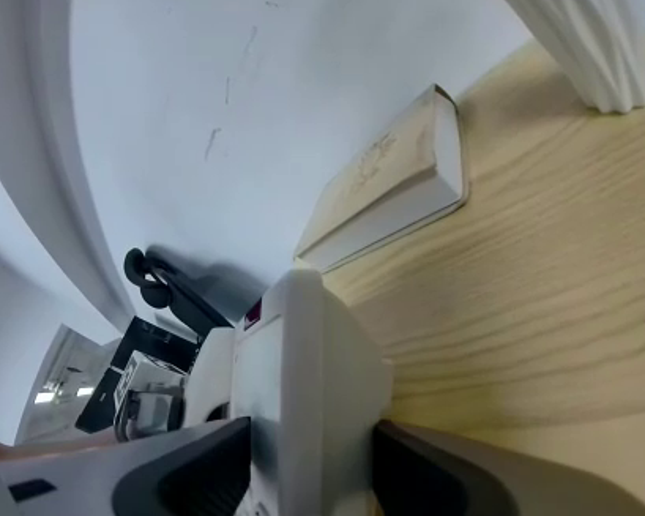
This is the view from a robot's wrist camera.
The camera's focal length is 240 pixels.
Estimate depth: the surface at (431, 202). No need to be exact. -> 7 inches
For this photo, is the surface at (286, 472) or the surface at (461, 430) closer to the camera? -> the surface at (286, 472)
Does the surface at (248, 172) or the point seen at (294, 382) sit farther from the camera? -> the surface at (248, 172)
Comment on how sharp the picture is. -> The picture is rather soft, with fine details smeared.
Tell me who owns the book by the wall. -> The photo can't show who owns it, so I can't tell.
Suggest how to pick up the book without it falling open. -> Grip both covers firmly together
